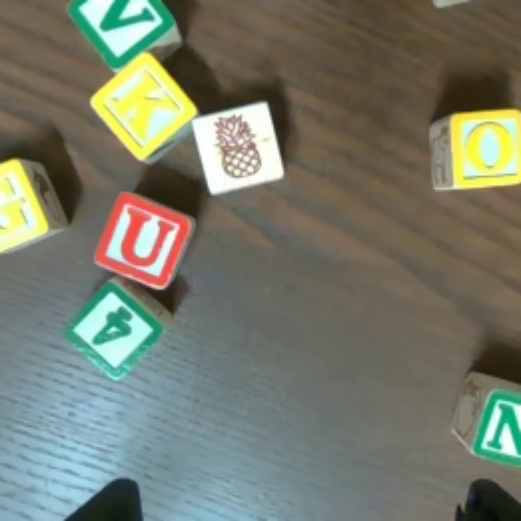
Estimate the yellow-faced cube near x=142, y=104's real width, not how big it looks in the image. (in cm) To fit around the yellow-faced cube near x=142, y=104, the fingers should spread 3.0 centimeters.
Estimate depth: the yellow-faced cube near x=142, y=104. (in cm) Along the camera's viewing axis, the yellow-faced cube near x=142, y=104 is 24.6 centimeters out.
